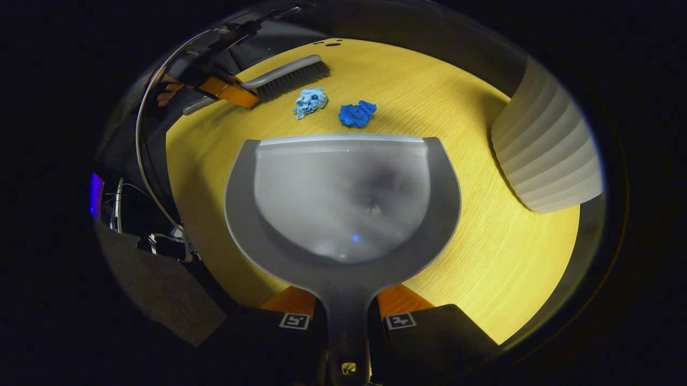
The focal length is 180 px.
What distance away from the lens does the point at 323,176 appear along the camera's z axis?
0.552 feet

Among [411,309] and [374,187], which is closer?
[411,309]

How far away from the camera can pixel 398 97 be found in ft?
0.70

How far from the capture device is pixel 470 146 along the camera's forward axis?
0.579 feet

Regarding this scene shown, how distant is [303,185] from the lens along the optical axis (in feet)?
0.55

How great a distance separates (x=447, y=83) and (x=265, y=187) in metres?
0.39

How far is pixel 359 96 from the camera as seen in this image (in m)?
0.22

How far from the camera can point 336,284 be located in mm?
112

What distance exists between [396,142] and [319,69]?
22.2 cm

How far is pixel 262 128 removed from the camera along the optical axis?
216mm

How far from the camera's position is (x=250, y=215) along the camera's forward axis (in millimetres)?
143

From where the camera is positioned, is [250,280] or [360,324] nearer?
[360,324]

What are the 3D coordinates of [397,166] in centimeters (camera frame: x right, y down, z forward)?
(5.5, -3.5, 16.8)

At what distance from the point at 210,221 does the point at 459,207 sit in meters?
0.29

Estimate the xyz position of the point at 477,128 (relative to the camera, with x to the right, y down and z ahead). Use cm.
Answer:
(20.5, -12.0, 18.4)

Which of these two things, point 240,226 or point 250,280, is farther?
point 250,280

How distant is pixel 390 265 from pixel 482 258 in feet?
0.39

